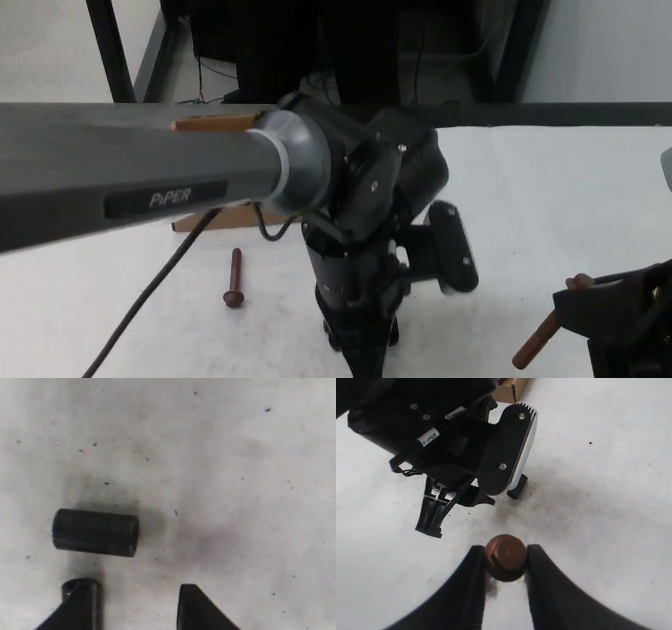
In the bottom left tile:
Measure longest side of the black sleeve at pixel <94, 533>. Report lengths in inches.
I'd say 1.4 in.
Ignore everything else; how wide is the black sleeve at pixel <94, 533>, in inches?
Around 0.7 in across.
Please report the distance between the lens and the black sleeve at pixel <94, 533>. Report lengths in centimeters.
About 13.9 cm from the camera.
